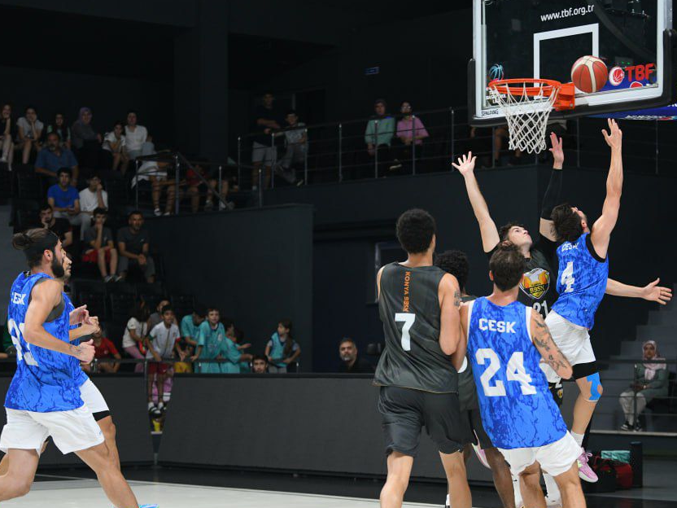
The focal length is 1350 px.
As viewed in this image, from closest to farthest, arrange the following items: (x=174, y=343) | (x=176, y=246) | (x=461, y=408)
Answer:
(x=461, y=408), (x=174, y=343), (x=176, y=246)

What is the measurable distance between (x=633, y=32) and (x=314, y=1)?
18.2 metres

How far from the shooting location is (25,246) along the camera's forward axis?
8431mm

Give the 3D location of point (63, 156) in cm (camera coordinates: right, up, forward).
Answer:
(-498, 176, 2465)

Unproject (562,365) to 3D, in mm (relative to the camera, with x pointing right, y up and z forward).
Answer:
(1214, -602, 7260)

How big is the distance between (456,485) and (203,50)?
20.2 metres

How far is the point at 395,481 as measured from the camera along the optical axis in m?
7.18

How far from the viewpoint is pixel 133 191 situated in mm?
25628

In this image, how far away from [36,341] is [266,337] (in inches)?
579

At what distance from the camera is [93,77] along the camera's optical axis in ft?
101

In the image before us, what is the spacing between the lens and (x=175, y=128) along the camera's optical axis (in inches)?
1098

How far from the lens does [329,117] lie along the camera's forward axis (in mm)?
29324

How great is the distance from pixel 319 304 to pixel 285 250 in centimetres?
282

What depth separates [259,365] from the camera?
60.8ft

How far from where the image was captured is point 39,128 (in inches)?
1018

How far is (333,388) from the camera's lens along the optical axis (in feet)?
48.6

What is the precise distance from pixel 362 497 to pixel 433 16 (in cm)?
1627

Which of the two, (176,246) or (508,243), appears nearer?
(508,243)

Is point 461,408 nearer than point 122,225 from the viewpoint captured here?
Yes

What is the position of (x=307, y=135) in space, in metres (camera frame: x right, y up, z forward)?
(-0.61, 2.38, 27.18)

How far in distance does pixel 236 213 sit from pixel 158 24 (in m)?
5.44

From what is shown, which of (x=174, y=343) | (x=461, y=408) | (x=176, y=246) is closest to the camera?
(x=461, y=408)

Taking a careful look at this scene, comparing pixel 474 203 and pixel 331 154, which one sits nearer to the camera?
pixel 474 203
